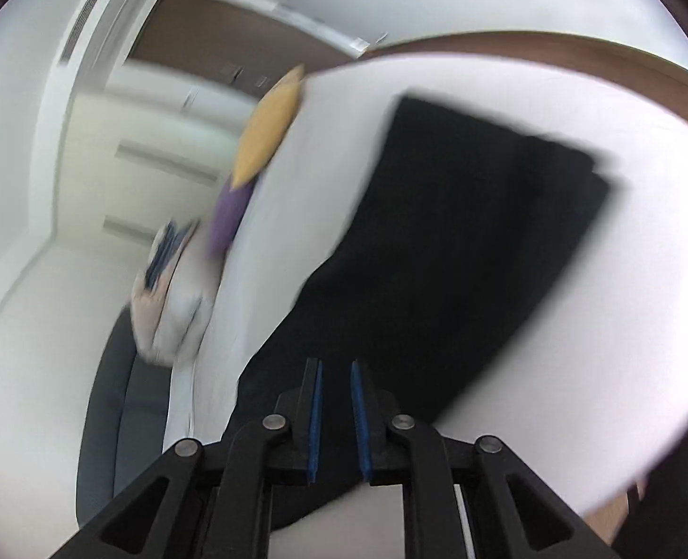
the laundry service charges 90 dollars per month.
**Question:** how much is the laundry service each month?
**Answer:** 90 dollars

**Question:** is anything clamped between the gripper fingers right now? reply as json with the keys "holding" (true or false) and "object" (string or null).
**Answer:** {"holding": false, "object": null}

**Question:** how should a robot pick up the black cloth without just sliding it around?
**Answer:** pinch a fold or edge of the fabric between the fingers and lift it slowly.

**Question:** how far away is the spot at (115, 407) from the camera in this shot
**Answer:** 1.16 meters

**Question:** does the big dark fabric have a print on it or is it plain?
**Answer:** it looks plain black with no visible print.

